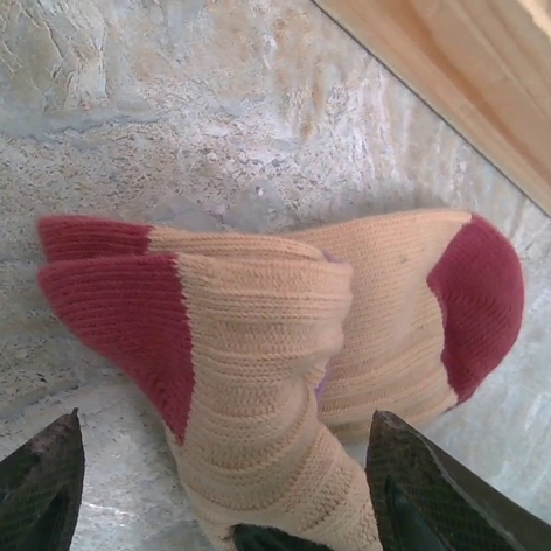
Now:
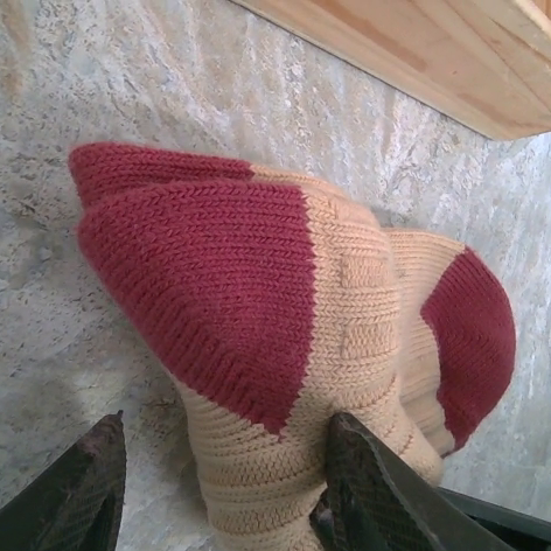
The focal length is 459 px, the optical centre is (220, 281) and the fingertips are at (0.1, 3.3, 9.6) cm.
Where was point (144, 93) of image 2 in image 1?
[370, 156]
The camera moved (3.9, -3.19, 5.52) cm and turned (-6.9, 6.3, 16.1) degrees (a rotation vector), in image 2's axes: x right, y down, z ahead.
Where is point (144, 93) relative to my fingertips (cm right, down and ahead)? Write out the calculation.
Same point in image 1: (370, 156)
Lens distortion: small
Corrected for the turn = (370, 156) rotated by (6.9, -6.3, -16.1) degrees = (273, 68)
Parallax in x = 273 − 144 = 129 px
Pixels from centre = 273 − 220 = 53 px
Depth = (focal length × move right − pixels from centre × move ahead) ÷ parallax = (459 × 3.9 − 53 × 5.52) ÷ 129 = (1790.1 − 292.56) ÷ 129 = 1497.54 ÷ 129 = 11.6 cm
Right of the camera = (x − centre x) × depth ÷ focal length = (144 − 220) × 11.6 ÷ 459 = -1.9 cm
Down from the camera = (y − centre y) × depth ÷ focal length = (93 − 281) × 11.6 ÷ 459 = -4.8 cm
Offset = (right, down, depth) − fingertips = (-1.9, -4.8, 11.6) − (0.1, 3.3, 9.6) = (-2.0, -8.1, 2.0) cm
Between the fingers? no
